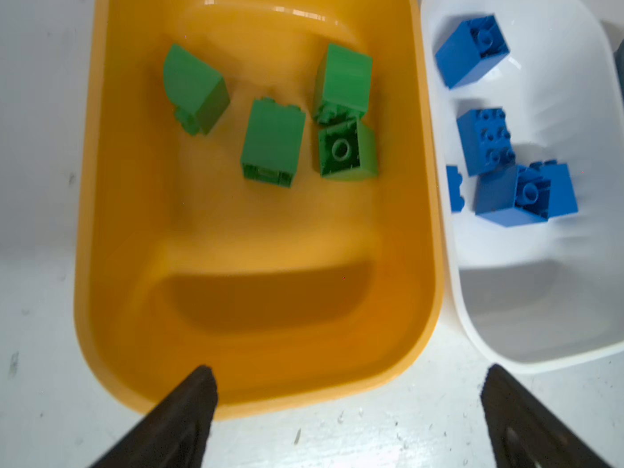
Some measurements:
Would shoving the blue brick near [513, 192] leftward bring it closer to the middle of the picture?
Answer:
yes
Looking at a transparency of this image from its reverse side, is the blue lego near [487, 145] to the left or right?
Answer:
left
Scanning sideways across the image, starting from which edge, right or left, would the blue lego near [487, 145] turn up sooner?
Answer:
right
